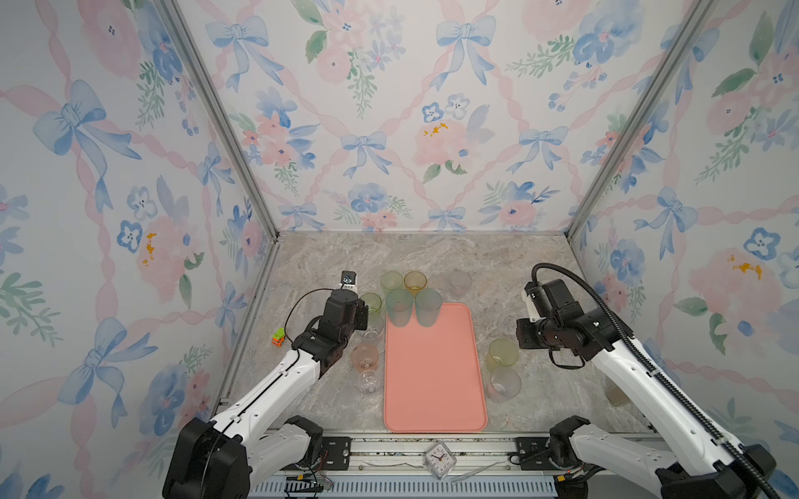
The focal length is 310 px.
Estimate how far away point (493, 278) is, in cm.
111.4
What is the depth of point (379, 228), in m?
1.277
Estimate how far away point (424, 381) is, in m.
0.862
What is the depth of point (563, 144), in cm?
100.1
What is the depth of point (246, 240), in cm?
109.3
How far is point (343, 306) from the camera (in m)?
0.620
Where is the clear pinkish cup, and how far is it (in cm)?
(504, 384), 86.1 cm
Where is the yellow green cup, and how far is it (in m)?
(498, 356), 0.911 m
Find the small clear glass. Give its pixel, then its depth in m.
(368, 382), 0.867 m
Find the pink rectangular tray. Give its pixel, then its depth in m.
(433, 384), 0.858 m
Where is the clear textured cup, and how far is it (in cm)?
(461, 280), 100.9 cm
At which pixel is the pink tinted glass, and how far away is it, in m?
(365, 358), 0.907 m
